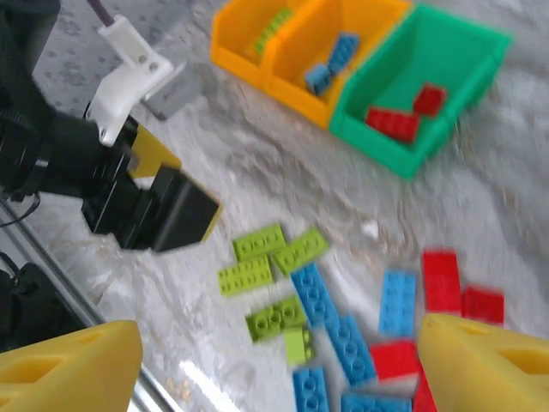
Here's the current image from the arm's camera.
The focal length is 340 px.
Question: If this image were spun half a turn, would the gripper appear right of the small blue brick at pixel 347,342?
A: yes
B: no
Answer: A

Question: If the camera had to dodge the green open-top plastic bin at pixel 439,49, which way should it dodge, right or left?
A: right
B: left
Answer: B

